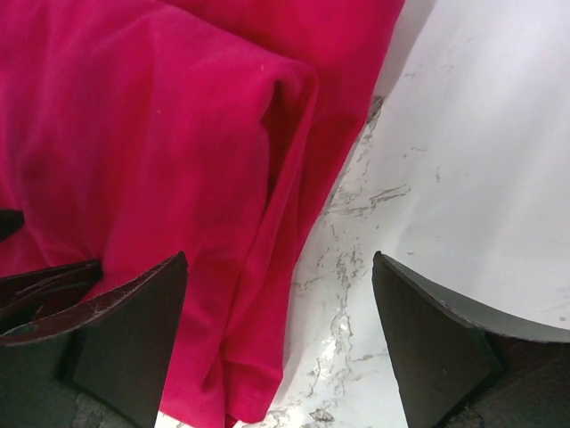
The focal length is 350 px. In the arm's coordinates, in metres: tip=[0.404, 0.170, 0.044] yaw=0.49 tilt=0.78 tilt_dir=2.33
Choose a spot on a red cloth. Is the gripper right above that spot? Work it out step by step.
Red cloth: at (189, 125)
Where the gripper would land: (287, 254)
Error right in the picture ≈ -0.035 m
Error up in the picture ≈ 0.058 m
Picture right, in the arm's axes = (cos(yaw), sin(yaw)) = (cos(0.49), sin(0.49)) = (0.882, 0.471)
Picture up, in the arm's axes = (-sin(yaw), cos(yaw)) = (-0.471, 0.882)
Move = error right × picture right + error up × picture up = -0.035 × (0.882, 0.471) + 0.058 × (-0.471, 0.882) = (-0.058, 0.035) m
Target = tip + move = (0.404, 0.170) + (-0.058, 0.035) = (0.346, 0.205) m
Length of the move = √((-0.058)² + 0.035²) = 0.068 m
Lined up (within 0.02 m)? 0.068 ≥ 0.02, so no
